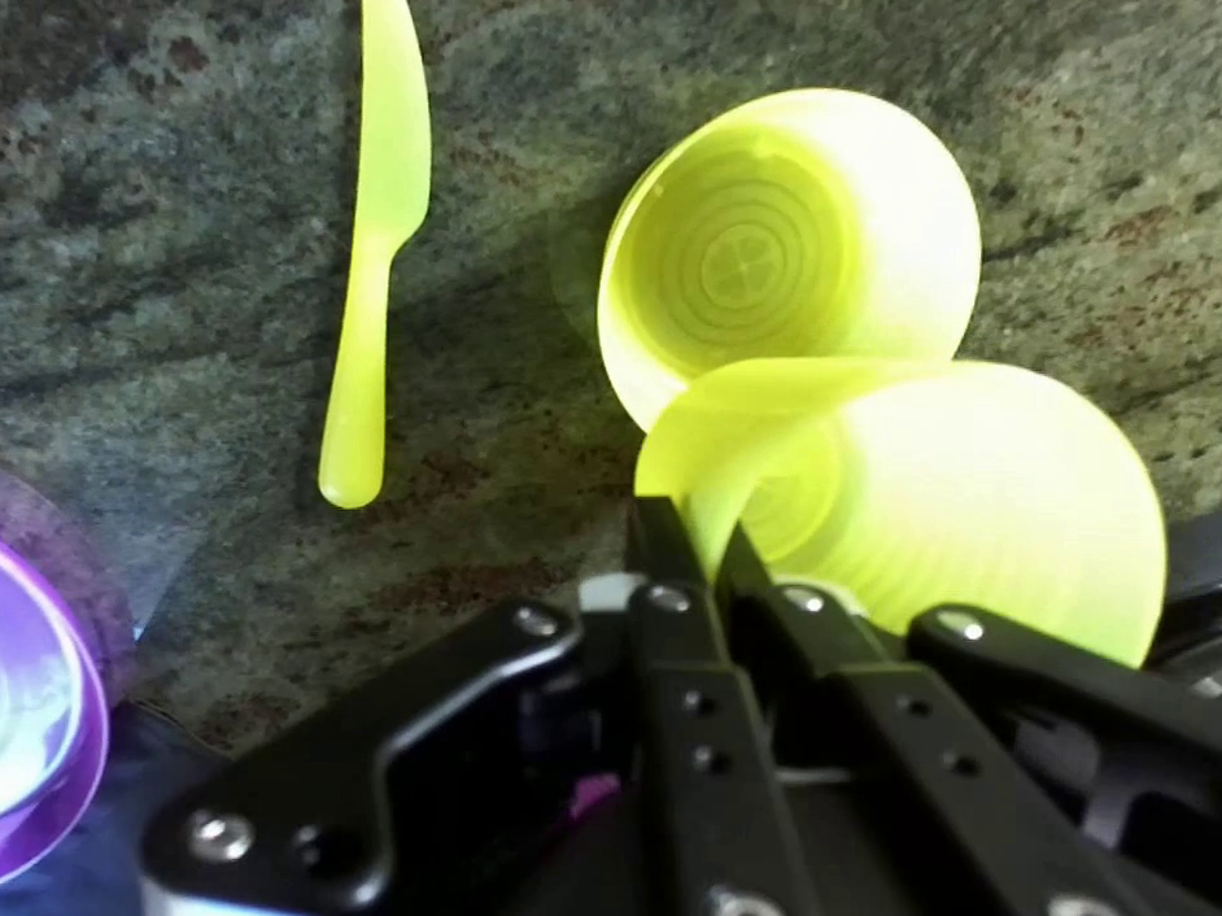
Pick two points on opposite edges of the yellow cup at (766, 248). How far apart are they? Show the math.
Physical size ≈ 11.5 cm
Edge pixels: (601, 287), (972, 200)
Size in pixels = √((972 - 601)² + (287 - 200)²) = 381 px
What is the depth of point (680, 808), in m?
0.08
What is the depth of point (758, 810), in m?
0.08
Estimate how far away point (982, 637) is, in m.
0.12
